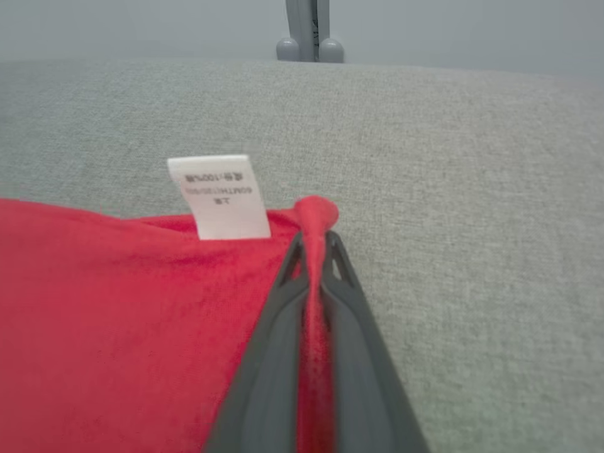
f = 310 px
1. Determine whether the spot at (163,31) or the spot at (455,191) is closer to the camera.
The spot at (455,191).
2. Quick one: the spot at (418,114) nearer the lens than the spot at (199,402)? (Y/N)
N.
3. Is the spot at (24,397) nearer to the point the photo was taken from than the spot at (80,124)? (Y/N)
Y.
